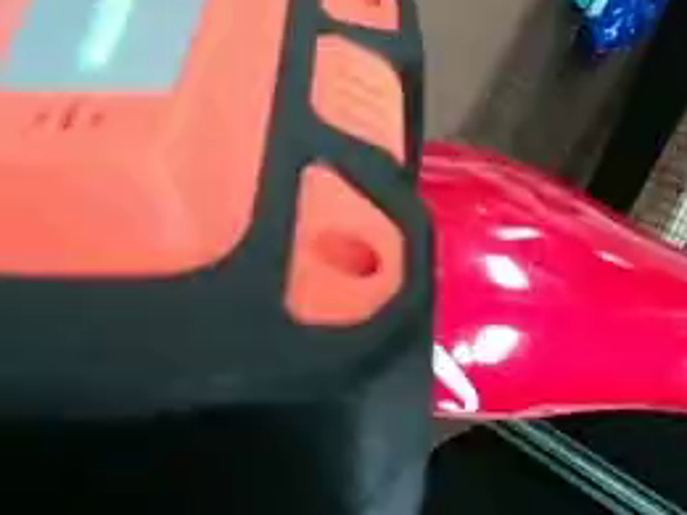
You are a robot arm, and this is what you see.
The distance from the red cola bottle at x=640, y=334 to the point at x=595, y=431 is 1251 mm.
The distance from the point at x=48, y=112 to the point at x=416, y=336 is 38 mm.
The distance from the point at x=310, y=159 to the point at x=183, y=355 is 25 mm.
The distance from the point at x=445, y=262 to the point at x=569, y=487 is 1298 mm.
